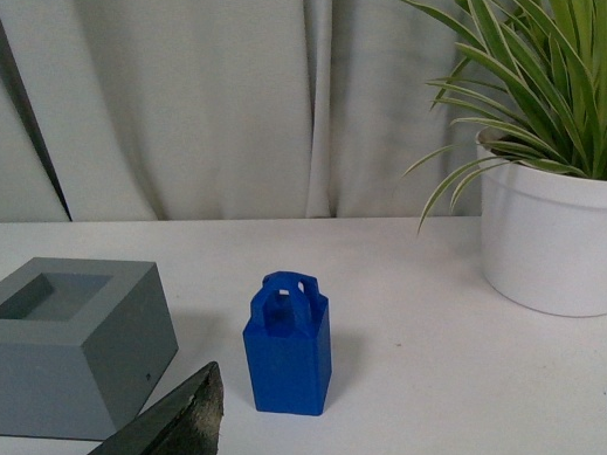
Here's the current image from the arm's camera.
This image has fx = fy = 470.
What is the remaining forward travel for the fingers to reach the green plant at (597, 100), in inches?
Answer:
Approximately 11.6 inches.
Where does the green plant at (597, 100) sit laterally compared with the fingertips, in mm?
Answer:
It's 165 millimeters right.
